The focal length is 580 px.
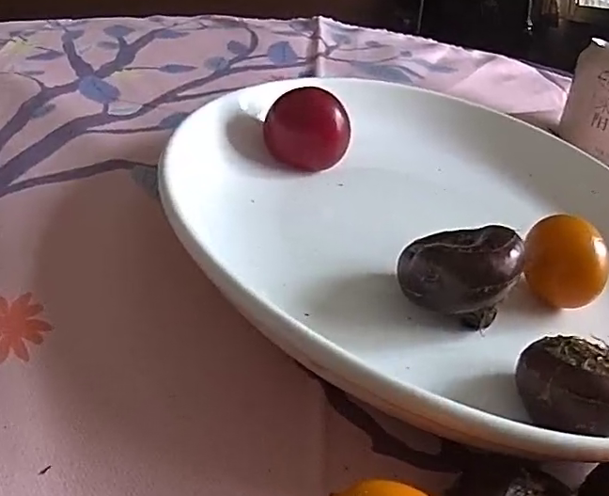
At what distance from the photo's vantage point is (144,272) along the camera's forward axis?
206 millimetres

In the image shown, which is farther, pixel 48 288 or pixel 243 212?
pixel 243 212

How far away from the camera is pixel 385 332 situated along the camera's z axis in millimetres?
191

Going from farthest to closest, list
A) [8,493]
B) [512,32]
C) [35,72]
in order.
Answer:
[512,32] > [35,72] > [8,493]

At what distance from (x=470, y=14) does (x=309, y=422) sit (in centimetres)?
108.5

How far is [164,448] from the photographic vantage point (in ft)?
0.482

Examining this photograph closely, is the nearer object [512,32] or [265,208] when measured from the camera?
[265,208]

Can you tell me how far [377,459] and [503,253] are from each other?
0.264 feet

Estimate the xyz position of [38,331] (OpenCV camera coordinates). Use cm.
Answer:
(-8.7, 2.5, 17.4)

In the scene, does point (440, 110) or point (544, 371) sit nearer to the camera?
point (544, 371)

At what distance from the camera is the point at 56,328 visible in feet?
0.581

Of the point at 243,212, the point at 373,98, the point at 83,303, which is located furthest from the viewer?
the point at 373,98

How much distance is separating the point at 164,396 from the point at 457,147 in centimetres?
23.3

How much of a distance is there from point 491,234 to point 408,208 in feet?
0.260

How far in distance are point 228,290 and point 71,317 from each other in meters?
0.065

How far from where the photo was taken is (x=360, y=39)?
0.533 m

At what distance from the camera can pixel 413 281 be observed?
0.194 meters

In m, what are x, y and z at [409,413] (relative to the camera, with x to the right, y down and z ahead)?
(0.026, 0.039, 0.134)

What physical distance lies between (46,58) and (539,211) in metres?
0.359

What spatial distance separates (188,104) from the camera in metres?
0.351

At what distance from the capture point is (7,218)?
0.737 feet

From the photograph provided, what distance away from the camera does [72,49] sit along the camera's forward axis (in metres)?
0.420

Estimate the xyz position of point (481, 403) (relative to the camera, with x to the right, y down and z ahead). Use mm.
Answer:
(56, 46, 170)
